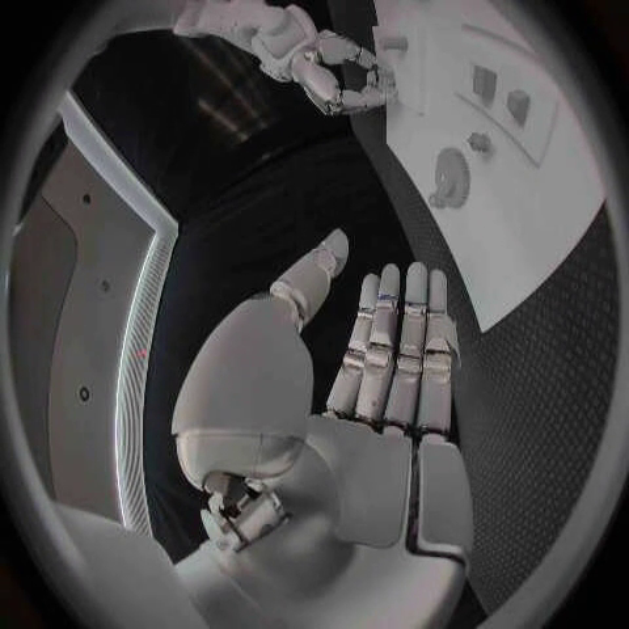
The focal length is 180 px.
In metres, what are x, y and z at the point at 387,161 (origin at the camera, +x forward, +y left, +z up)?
(0.375, -0.180, 0.320)

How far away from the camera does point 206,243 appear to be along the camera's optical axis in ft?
4.122

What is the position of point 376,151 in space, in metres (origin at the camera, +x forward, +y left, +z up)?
(0.421, -0.173, 0.387)

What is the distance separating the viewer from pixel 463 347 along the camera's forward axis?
0.789 feet

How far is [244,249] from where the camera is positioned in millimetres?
1098

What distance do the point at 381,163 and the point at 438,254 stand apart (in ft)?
0.985

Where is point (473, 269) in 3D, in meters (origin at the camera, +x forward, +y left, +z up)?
(0.172, -0.200, 0.047)

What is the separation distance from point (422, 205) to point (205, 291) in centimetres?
124.4

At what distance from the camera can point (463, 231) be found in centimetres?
17.4

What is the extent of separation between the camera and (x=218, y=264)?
3.705ft

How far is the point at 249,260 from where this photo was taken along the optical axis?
1044 mm

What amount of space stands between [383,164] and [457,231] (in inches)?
13.01

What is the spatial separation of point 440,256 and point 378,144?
33.2 centimetres

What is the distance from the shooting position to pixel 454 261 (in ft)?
0.733

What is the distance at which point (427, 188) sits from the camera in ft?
0.771

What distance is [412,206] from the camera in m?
0.321

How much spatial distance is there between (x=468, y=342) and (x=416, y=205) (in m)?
0.233

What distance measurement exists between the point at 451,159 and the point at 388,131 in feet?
0.760
